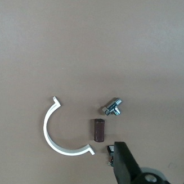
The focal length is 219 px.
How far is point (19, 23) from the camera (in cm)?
60.2
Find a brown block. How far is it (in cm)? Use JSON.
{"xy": [99, 129], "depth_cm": 62.2}
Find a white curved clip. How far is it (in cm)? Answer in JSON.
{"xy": [46, 129], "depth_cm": 61.9}
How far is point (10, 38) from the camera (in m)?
0.604
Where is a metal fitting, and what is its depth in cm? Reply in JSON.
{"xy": [112, 107], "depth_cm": 61.9}
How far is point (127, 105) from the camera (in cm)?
63.9
